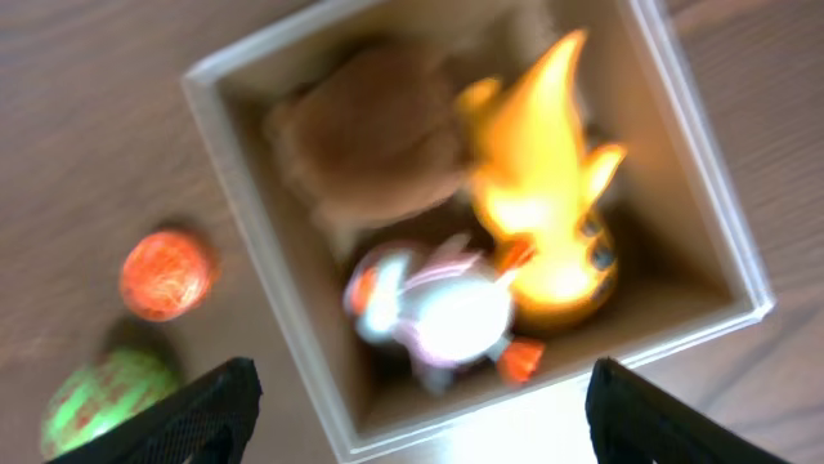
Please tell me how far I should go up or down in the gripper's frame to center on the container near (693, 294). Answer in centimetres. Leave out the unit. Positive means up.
-3.9
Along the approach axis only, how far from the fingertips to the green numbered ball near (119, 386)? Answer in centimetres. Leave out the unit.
12.0
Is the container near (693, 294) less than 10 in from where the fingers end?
yes
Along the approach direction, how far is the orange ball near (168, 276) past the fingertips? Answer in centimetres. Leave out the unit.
15.5
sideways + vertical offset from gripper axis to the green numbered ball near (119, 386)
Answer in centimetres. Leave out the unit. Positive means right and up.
[-18.6, -12.9]
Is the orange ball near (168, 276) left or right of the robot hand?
left
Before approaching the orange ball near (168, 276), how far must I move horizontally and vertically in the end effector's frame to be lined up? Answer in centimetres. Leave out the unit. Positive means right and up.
[-15.8, -7.0]
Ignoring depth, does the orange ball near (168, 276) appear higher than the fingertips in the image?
yes
